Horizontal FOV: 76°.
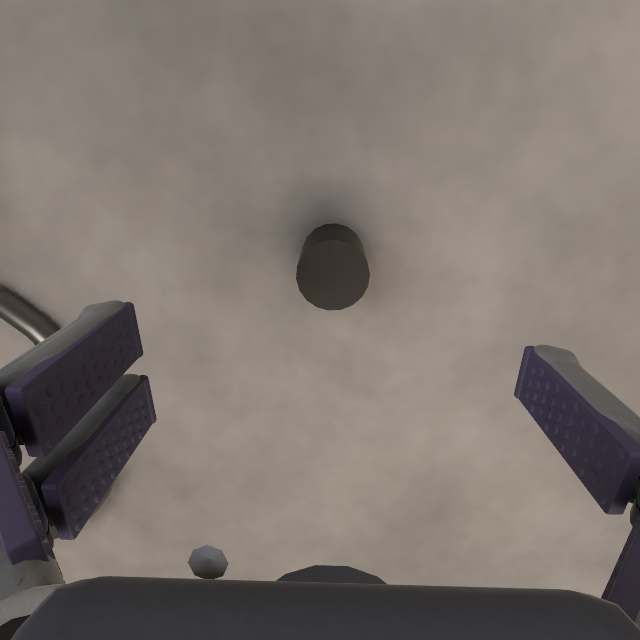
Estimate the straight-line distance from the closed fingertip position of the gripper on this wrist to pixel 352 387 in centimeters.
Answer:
17.3

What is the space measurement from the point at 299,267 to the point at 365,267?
0.04m

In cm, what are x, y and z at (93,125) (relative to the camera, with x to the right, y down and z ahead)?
(-13.0, -11.2, 23.3)

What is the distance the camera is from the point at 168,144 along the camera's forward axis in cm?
23.6

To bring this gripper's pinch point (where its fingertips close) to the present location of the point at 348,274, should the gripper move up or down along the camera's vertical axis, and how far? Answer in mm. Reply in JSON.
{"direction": "up", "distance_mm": 40}

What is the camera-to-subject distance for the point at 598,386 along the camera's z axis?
105 millimetres

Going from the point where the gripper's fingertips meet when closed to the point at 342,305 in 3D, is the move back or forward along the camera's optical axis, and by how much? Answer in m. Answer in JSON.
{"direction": "forward", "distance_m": 0.094}

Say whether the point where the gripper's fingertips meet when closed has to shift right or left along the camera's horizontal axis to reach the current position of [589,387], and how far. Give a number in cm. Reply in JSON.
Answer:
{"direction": "right", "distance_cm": 6.5}

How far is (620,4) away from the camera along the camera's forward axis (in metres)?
0.20

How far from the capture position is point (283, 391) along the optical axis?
0.996 ft

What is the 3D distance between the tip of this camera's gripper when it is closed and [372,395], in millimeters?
180

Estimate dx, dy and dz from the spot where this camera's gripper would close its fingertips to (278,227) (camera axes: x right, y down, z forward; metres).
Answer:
(-0.029, -0.073, 0.122)

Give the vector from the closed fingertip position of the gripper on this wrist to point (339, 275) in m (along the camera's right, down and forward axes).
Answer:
(0.007, -0.039, 0.087)

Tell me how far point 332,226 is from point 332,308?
2.07 inches

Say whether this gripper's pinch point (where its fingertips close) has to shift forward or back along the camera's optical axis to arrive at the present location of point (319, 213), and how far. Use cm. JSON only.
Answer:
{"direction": "forward", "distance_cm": 11.8}

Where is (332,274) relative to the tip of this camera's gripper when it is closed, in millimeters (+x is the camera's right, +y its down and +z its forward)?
(3, -40, 87)

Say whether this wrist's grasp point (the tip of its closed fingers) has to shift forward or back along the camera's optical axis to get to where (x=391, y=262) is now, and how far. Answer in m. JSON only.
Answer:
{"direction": "forward", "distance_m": 0.129}

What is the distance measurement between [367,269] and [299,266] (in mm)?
36

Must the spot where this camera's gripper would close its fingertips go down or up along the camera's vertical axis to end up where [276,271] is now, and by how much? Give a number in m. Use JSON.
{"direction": "up", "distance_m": 0.047}

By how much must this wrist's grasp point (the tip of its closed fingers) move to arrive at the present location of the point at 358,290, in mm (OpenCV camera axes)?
(18, -31, 90)
